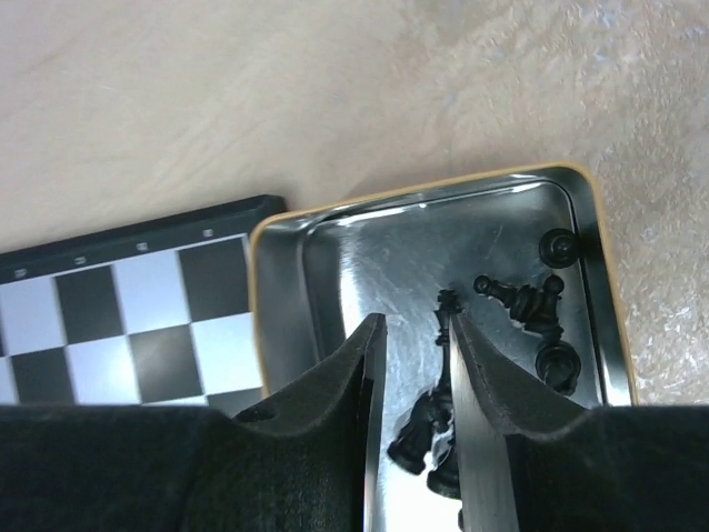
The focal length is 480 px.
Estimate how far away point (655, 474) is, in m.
0.031
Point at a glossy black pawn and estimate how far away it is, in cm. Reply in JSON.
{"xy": [559, 247], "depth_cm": 17.8}
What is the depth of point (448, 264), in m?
0.198
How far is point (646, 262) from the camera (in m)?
0.189
